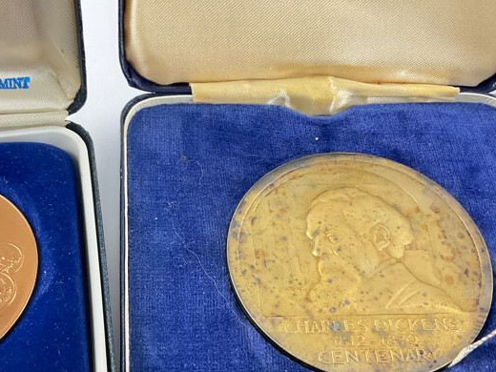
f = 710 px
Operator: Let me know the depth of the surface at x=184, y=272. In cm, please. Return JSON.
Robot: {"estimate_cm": 15.7}
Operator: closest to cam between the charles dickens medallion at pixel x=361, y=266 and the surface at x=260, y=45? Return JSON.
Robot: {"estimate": "charles dickens medallion at pixel x=361, y=266"}
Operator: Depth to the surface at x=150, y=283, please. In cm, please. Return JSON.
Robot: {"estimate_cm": 15.6}
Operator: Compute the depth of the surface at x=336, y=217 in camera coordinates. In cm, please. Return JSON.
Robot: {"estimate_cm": 16.4}
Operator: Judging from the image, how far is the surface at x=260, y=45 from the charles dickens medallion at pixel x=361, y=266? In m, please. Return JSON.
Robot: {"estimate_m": 0.064}
